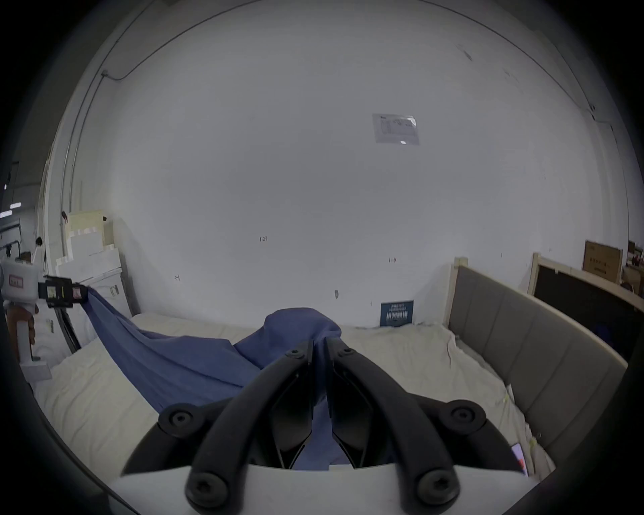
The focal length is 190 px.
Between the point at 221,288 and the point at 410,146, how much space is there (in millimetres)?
1221

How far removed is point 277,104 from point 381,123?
0.524 metres

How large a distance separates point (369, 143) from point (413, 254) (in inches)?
22.17

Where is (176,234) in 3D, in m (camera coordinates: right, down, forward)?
(-0.866, -0.140, 0.919)

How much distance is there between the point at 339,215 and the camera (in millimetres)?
840

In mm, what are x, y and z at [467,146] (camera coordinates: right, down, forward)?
(776, -599, 707)

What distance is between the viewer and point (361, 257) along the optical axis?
2.855 feet

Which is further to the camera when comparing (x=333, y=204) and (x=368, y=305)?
(x=368, y=305)

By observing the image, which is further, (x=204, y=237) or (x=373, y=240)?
(x=204, y=237)

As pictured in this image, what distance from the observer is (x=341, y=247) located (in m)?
0.868

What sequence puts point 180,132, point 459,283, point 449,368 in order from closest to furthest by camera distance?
point 449,368 → point 459,283 → point 180,132

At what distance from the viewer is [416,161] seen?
76.0 centimetres

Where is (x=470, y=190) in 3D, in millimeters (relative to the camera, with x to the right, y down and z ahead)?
(773, -351, 757)

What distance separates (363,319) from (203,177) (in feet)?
3.722

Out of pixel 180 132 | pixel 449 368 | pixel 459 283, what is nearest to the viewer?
pixel 449 368

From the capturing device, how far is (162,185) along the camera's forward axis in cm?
86.5

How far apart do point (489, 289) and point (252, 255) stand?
103.6 cm

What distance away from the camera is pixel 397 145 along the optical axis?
2.469 feet

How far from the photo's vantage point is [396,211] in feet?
2.678

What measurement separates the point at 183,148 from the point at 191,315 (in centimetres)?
104.2

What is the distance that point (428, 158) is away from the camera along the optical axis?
75.1 cm

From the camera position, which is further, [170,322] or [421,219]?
[170,322]

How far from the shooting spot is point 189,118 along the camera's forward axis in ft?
2.517
